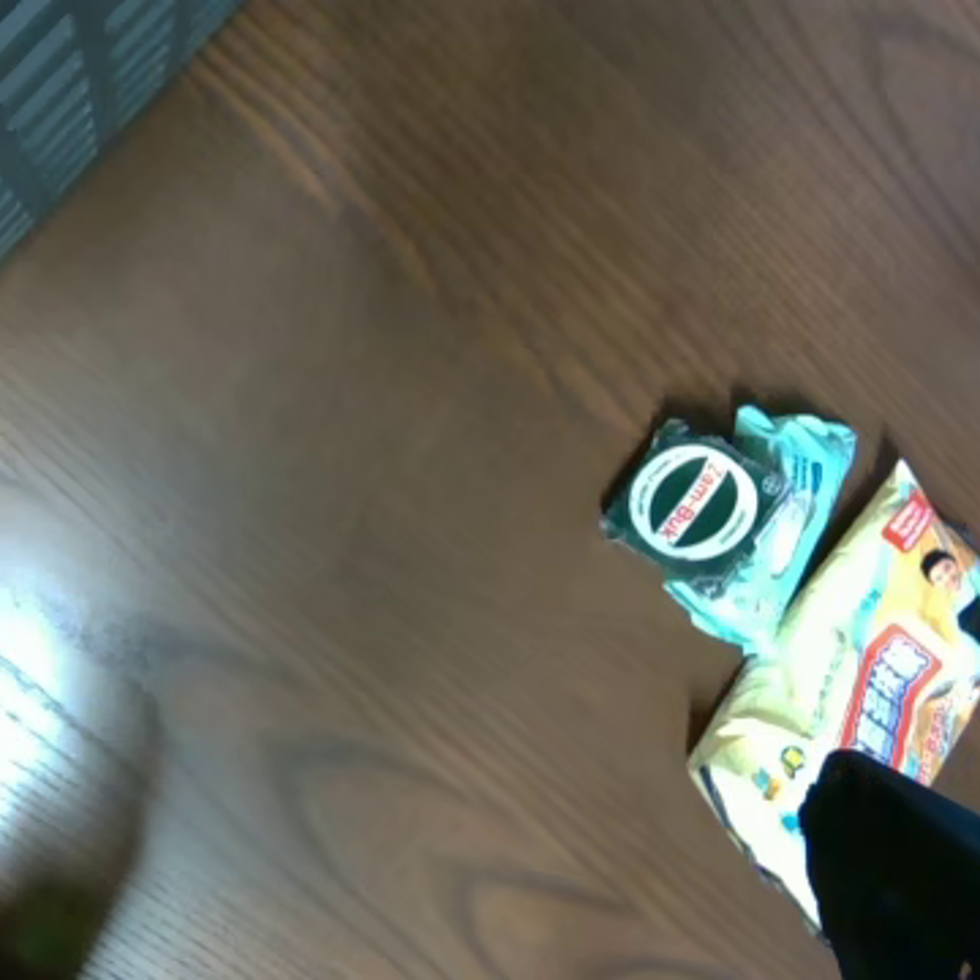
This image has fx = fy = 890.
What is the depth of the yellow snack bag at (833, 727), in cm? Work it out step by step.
True span ≈ 18.8 cm
Opposite edges: (742, 847), (970, 548)
Span in pixels = √((970 − 742)² + (847 − 548)²) = 376 px
Depth = focal length × true span / span in pixels = 890 × 18.8 / 376 = 44.5 cm
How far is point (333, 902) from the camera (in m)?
0.436
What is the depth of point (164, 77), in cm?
35.7
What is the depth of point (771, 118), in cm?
43.5
